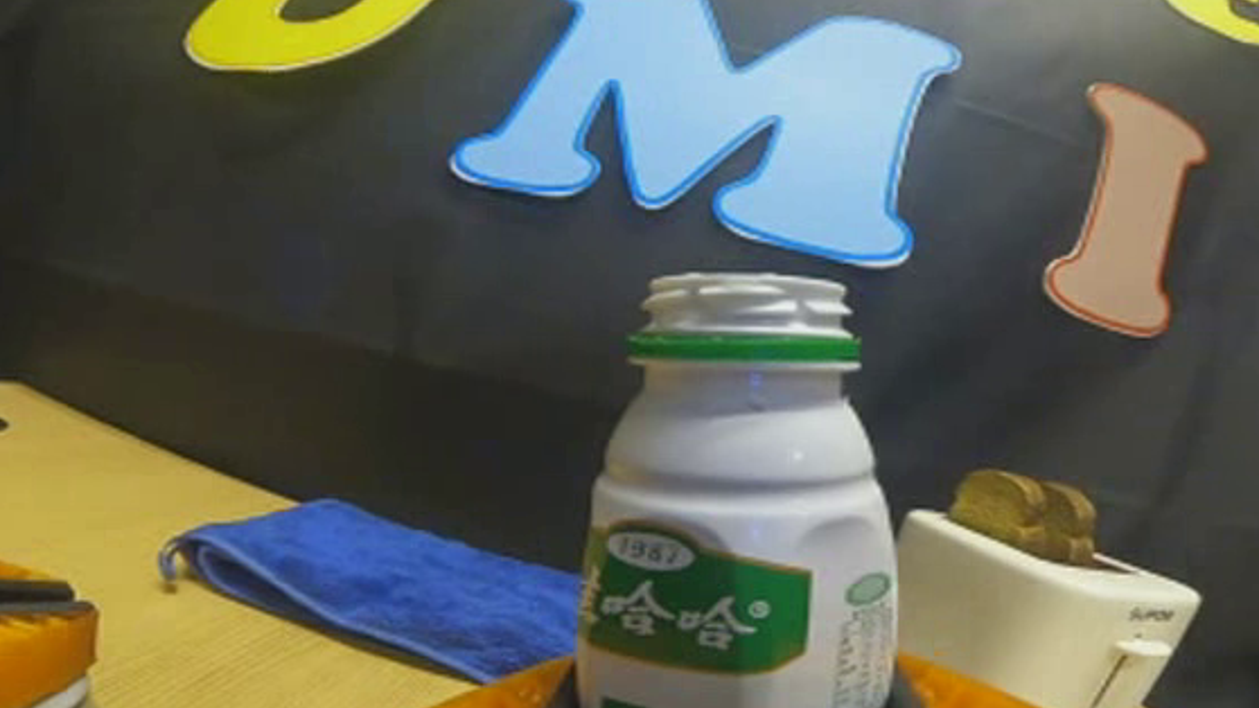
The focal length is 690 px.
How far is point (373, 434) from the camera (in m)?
0.51
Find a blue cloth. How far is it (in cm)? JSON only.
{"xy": [335, 569], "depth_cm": 32.1}
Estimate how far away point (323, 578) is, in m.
0.31
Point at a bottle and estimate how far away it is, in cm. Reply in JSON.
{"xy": [736, 562], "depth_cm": 10.1}
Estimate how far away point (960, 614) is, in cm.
35.3
